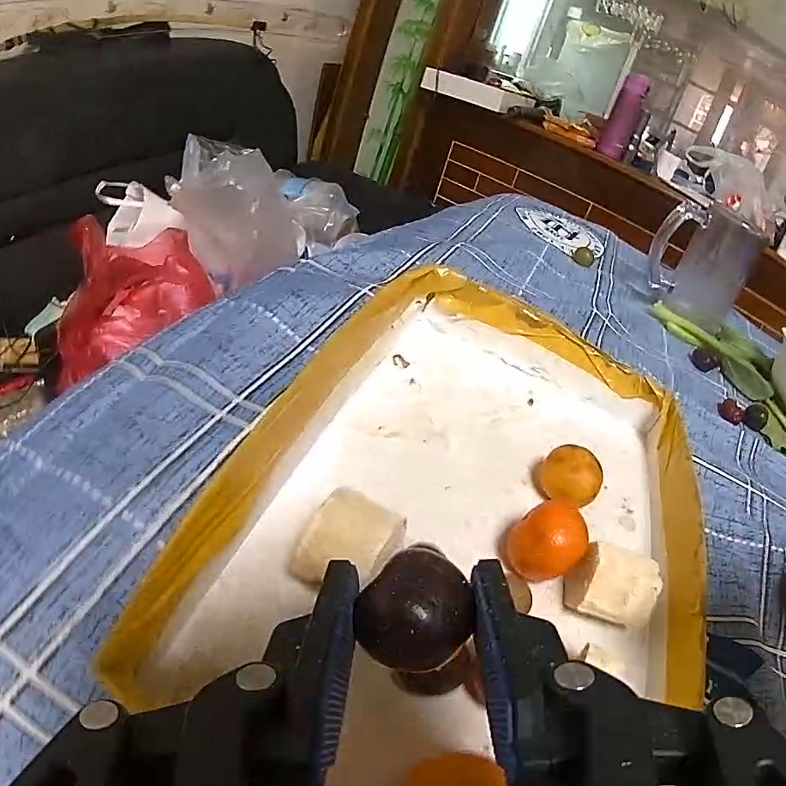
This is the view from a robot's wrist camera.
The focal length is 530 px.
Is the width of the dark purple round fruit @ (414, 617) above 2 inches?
no
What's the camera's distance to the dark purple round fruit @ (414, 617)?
From where the picture was taken, the dark purple round fruit @ (414, 617) is about 4.2 inches away.
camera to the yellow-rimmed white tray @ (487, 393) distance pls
The yellow-rimmed white tray @ (487, 393) is at a depth of 12.4 inches.
